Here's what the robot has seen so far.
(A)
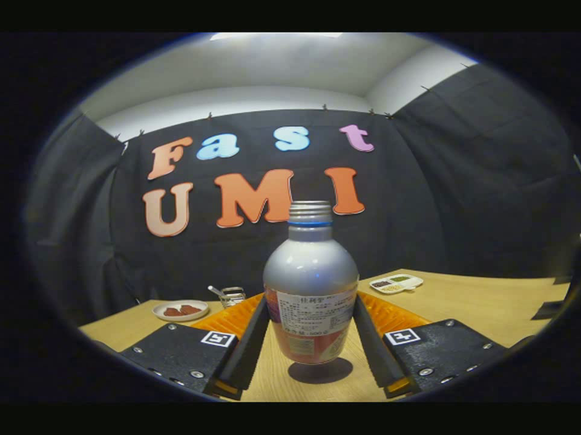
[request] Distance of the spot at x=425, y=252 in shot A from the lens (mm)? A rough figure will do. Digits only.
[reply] 881
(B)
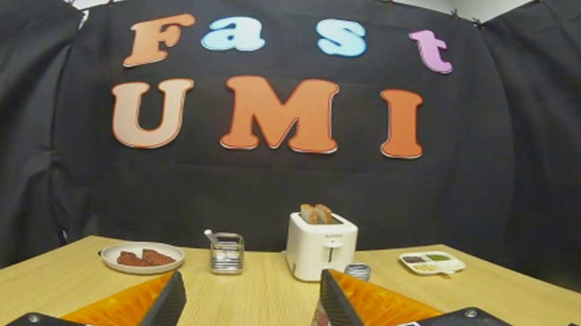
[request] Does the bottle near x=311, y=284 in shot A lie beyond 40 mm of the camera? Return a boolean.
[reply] true
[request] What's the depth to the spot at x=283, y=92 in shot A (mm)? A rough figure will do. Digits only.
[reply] 1569
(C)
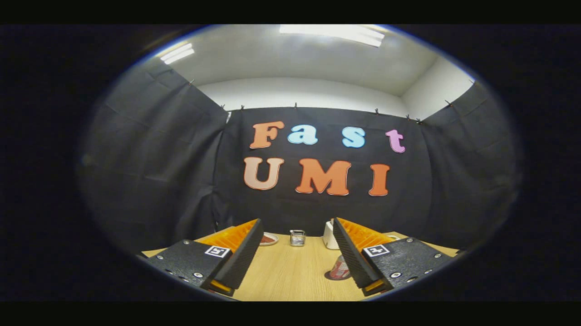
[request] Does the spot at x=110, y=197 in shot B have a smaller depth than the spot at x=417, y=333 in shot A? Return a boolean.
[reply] false
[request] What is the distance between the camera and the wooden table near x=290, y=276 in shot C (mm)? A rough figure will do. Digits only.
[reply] 455
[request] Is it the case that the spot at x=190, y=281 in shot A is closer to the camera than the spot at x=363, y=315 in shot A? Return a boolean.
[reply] false
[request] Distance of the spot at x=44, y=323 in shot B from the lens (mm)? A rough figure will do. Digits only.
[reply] 54
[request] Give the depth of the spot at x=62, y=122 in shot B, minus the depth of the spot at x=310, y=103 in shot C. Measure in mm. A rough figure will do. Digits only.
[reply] -709
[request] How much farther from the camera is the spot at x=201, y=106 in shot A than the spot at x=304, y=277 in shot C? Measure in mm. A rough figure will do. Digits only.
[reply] 923
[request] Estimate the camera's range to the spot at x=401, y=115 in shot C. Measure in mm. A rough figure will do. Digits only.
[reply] 1564
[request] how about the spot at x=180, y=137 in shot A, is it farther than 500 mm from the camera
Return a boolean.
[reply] true
